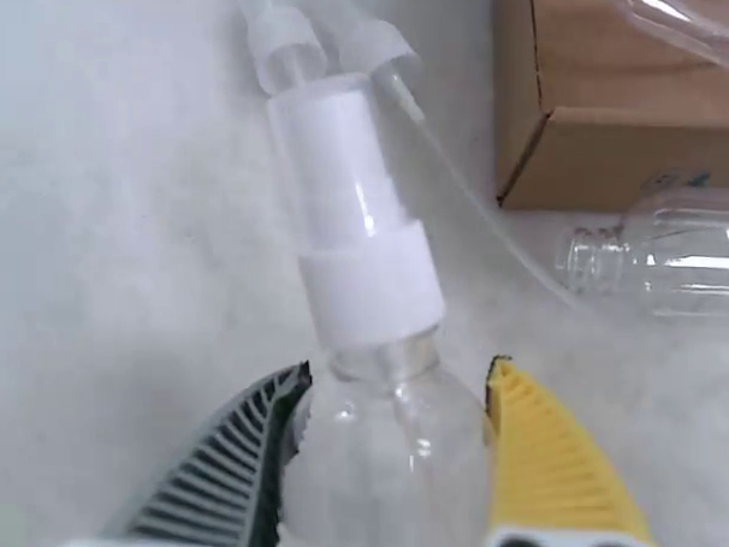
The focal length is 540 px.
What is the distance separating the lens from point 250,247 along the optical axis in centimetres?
18.1

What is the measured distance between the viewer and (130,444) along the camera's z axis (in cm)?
16.4

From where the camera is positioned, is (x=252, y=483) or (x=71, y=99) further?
(x=71, y=99)

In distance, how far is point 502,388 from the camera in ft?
0.462

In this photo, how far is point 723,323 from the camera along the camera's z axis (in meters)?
0.168

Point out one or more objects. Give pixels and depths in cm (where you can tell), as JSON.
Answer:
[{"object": "clear bottle", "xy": [383, 465]}, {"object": "open-necked bottle", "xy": [657, 261], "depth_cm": 17.2}]

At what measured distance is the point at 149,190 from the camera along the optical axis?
18.7 centimetres

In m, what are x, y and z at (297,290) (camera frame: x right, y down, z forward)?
(-0.022, 0.005, 0.176)

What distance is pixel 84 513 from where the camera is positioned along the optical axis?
0.159 meters

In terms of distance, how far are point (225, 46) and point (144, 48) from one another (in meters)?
0.030

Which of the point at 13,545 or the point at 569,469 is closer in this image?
the point at 569,469

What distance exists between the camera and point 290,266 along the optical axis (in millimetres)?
179

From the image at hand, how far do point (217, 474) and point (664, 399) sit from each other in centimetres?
13.0

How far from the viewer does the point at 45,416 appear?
16.7 cm

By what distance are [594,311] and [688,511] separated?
61mm

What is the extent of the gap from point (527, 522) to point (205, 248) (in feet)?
0.420

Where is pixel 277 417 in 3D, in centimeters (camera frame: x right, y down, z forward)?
(-2.1, 3.5, 13.2)
